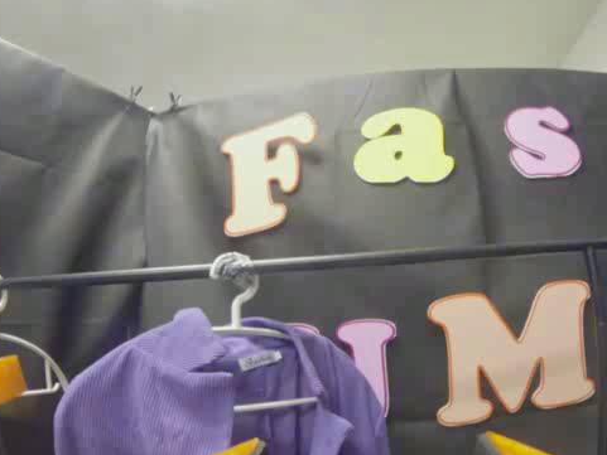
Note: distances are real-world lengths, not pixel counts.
Quick check: how far is pixel 539,265 from pixel 152,116? Roughly is fine.
Answer:
1200 mm
How far back from pixel 564,156 is pixel 550,33 along the optical axis? Roughly is fine.
Answer:
916 mm
Estimate the distance from the camera to pixel 152,116. Roughly is fine.
Answer:
1205 mm
Estimate depth: pixel 499,211. Roughly is fine.
Answer:
814 mm
I want to know how far pixel 499,211 is from pixel 56,325. Roughly is fine.
Answer:
1027 mm
Between pixel 176,134 and pixel 564,156, how far is it? Roughly is fine.
Answer:
1071 mm
